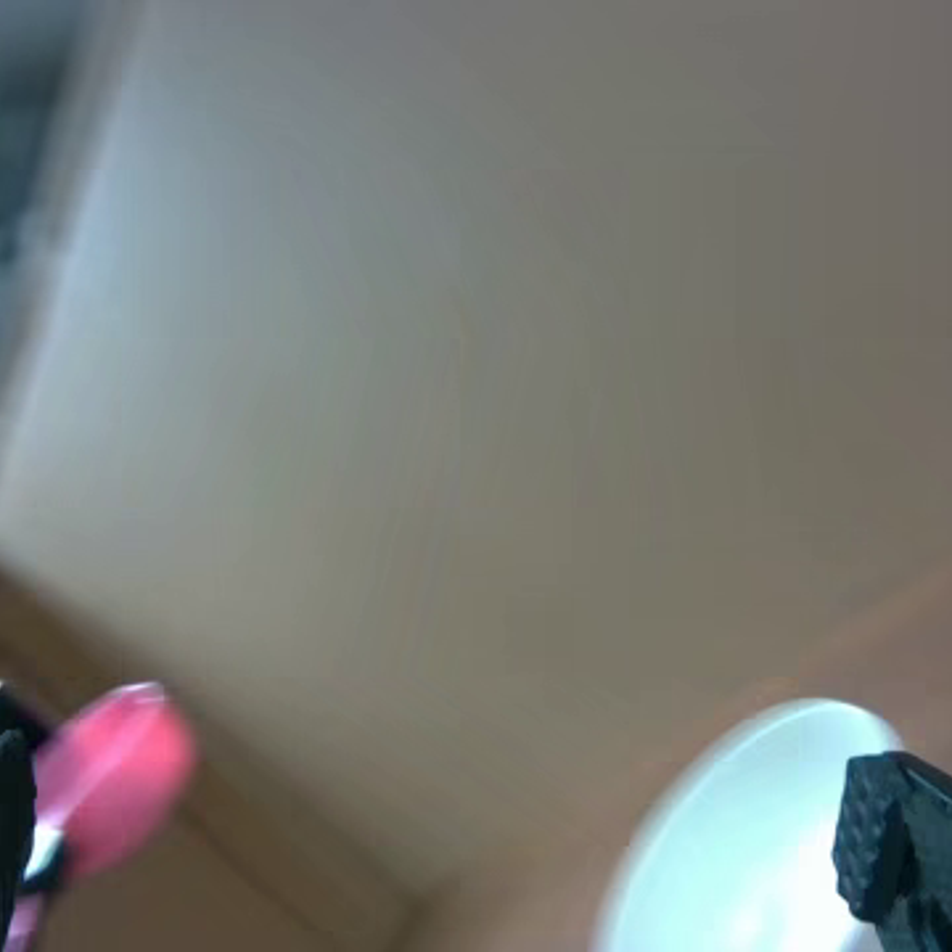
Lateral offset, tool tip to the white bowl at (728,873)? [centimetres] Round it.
13 to the right
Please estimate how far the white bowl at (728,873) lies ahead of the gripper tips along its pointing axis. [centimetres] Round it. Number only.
23
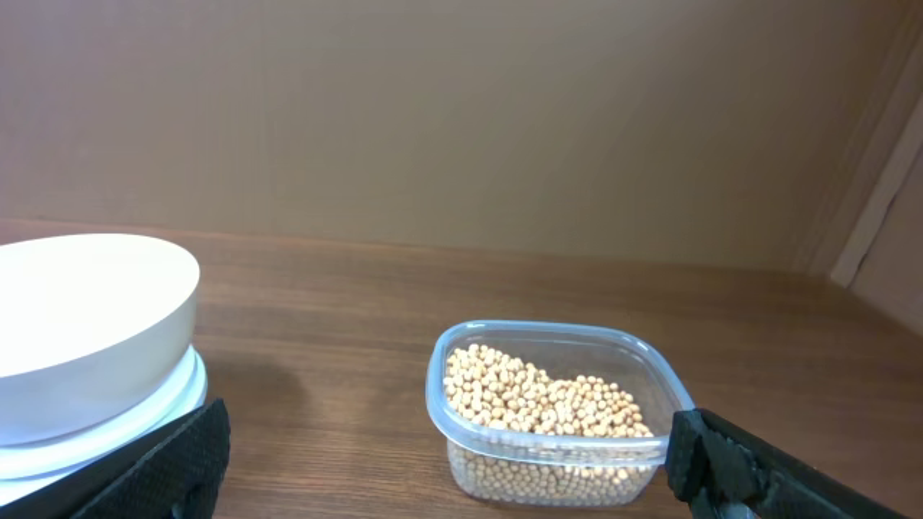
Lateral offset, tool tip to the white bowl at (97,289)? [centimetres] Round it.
27 to the left
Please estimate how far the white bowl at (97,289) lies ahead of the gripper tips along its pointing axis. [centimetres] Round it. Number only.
23
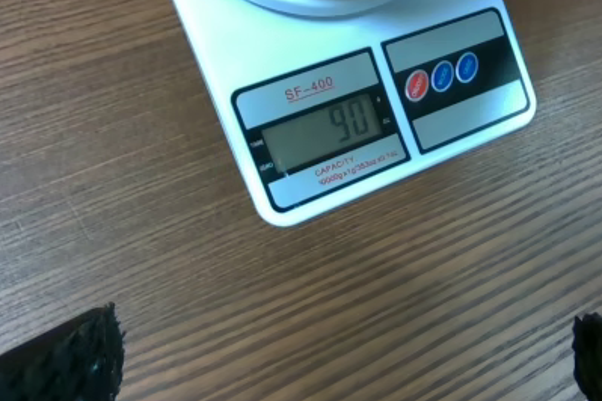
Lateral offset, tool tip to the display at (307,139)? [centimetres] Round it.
2 to the left
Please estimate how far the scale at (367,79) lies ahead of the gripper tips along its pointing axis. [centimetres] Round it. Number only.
15
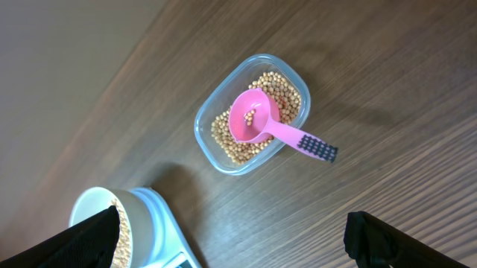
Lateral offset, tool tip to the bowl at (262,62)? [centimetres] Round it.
3 to the right
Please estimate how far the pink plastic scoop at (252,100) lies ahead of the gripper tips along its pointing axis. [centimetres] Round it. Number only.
26
